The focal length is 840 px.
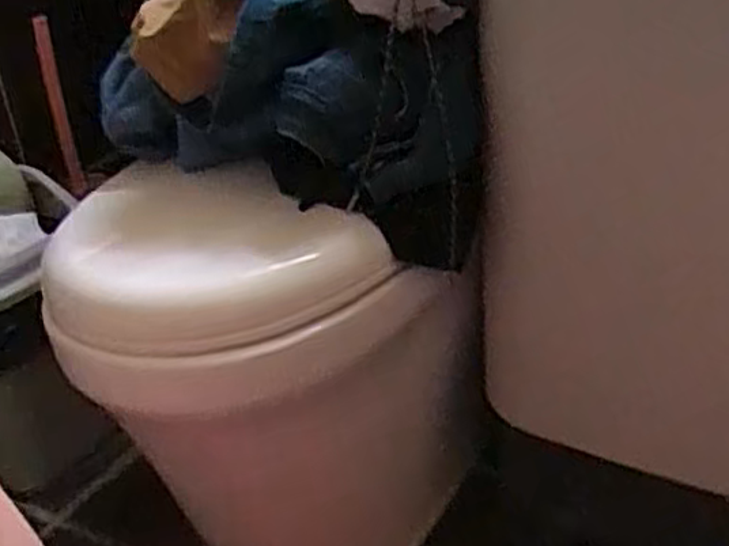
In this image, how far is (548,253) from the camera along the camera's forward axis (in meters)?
0.79

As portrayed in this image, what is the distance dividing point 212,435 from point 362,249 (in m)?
0.21

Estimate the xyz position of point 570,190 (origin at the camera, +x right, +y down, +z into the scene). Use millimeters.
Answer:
(186, -74, 750)

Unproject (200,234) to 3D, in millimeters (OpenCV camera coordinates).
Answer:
(-143, -34, 743)

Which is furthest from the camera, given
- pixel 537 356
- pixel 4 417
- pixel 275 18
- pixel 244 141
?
pixel 4 417

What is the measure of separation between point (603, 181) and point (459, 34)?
18.6cm

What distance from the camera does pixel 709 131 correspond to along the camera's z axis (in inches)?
28.23

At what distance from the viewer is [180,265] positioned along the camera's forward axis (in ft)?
2.20

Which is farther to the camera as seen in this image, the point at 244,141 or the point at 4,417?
the point at 4,417

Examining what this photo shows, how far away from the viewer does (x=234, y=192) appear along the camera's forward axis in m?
0.77

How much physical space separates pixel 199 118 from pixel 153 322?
200 mm

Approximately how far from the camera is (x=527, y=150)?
0.72 metres

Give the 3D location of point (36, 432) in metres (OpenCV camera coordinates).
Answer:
(-0.402, 0.195, 1.056)

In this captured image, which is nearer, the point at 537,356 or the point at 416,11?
the point at 416,11

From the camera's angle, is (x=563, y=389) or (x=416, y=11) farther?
(x=563, y=389)

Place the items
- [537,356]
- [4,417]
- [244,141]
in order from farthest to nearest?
[4,417], [537,356], [244,141]

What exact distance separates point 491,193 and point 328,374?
216 millimetres

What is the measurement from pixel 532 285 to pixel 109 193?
1.355 feet

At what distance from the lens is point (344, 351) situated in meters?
0.69

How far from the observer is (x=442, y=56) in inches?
27.21

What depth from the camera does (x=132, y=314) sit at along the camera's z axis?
2.150 feet

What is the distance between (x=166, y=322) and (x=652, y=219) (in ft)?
1.44

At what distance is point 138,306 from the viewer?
0.66 metres
